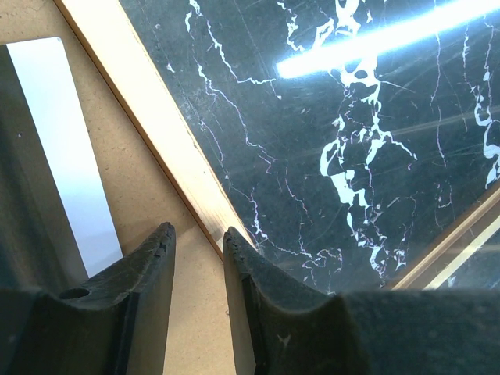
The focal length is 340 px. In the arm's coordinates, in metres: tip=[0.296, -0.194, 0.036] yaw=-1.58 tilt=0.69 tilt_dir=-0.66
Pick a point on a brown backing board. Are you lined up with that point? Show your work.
Brown backing board: pixel (98, 19)
Spot straight below the gripper: (183, 217)
Error right in the image: about -0.032 m
Error up in the image: about 0.084 m
Image right, in the arm's axes = (cos(yaw), sin(yaw)) = (cos(-1.58), sin(-1.58)) = (-0.009, -1.000)
Image up, in the arm's axes = (-sin(yaw), cos(yaw)) = (1.000, -0.009)
Move = error right * image right + error up * image up = -0.032 * (-0.009, -1.000) + 0.084 * (1.000, -0.009) = (0.084, 0.031) m
New position = tip + move = (0.296, -0.194) + (0.084, 0.031) = (0.380, -0.163) m
Length of the move = sqrt(0.084^2 + 0.031^2) = 0.090 m
Lined up (within 0.02 m)? 0.090 >= 0.02, so no
